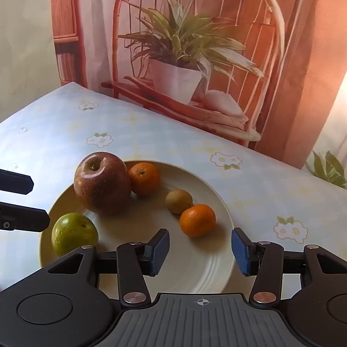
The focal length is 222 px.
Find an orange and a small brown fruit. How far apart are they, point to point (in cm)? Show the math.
Orange: pixel (145, 179), depth ≈ 23.6 cm
Small brown fruit: pixel (179, 201), depth ≈ 22.9 cm
Difference in the image plane ≈ 4.5 cm
Depth difference = 23.6 - 22.9 = 0.7 cm
Total distance = sqrt(difference in the image plane^2 + depth difference^2) = sqrt(4.5^2 + 0.7^2) = 4.6 cm
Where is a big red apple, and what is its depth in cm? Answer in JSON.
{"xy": [102, 183], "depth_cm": 19.3}
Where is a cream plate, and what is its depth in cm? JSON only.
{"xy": [199, 270], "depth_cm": 19.7}
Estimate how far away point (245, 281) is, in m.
0.199
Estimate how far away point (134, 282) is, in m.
0.065
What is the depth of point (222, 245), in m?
0.208
